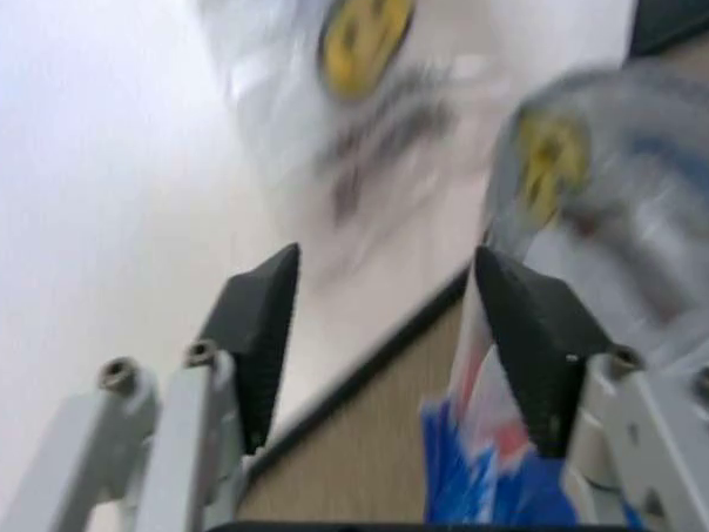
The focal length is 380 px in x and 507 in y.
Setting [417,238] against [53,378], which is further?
[417,238]

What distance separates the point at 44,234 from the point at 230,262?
174mm

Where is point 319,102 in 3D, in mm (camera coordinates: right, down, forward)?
(-36, -128, 401)

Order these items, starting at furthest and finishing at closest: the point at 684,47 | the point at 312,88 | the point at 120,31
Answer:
1. the point at 684,47
2. the point at 312,88
3. the point at 120,31

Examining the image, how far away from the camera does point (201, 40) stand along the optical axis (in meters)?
0.350

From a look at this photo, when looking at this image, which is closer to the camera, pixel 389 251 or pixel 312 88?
pixel 312 88

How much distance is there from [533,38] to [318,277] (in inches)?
15.67

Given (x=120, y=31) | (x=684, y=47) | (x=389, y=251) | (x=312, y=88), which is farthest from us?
(x=684, y=47)

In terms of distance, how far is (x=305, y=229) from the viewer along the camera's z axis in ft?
1.480

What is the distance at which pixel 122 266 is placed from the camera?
15.60 inches

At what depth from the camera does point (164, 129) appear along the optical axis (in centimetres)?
36.4

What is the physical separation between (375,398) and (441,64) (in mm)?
388

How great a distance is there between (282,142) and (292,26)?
84 mm

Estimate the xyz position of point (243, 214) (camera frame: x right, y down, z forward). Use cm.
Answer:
(-12.7, -4.4, 43.8)

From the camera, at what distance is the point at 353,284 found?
0.569 metres

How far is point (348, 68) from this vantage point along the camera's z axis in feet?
1.319

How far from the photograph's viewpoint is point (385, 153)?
18.66 inches

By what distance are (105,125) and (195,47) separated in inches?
3.75

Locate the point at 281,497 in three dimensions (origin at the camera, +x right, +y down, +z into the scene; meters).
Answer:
(-0.109, 0.260, 0.568)

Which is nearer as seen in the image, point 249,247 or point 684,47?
point 249,247

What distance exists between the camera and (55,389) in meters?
0.415

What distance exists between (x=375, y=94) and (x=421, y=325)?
1.125 ft

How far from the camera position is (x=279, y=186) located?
0.417m
